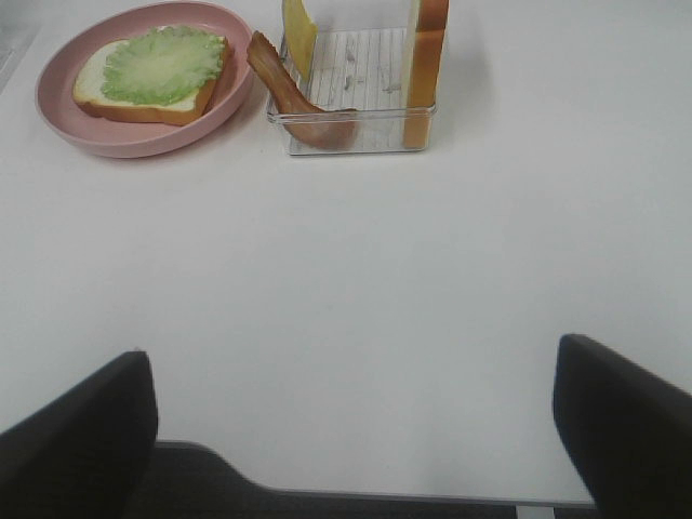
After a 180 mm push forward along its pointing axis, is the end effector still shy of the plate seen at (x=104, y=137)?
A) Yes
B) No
A) Yes
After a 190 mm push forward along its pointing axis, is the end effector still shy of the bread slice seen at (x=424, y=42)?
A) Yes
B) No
A) Yes
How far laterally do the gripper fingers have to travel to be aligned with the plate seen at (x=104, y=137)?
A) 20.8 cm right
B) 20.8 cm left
B) 20.8 cm left
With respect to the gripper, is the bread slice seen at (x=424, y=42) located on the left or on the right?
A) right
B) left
A) right
